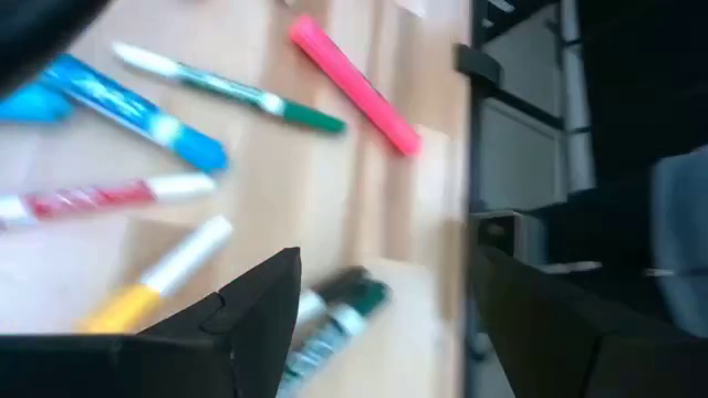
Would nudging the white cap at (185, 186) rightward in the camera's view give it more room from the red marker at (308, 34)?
no

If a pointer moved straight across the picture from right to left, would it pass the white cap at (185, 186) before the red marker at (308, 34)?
no

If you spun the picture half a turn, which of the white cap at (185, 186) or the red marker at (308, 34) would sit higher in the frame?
the white cap

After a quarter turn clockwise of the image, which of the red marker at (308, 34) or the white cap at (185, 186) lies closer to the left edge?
the white cap

